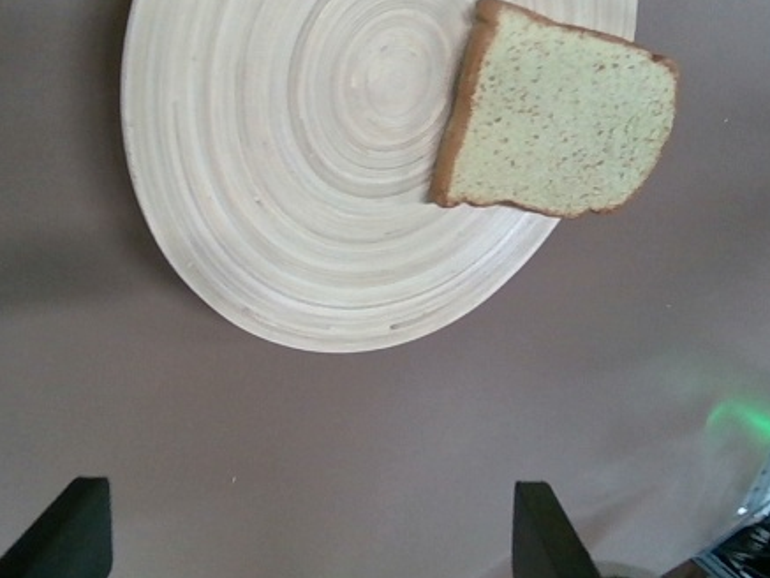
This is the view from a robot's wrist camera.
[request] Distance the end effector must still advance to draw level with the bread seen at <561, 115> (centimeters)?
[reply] Around 23.8 centimeters to go.
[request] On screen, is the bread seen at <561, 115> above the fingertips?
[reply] Yes.
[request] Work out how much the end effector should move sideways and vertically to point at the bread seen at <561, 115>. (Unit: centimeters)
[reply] Move 12.6 centimeters to the right and 11.2 centimeters up to align with the bread seen at <561, 115>.
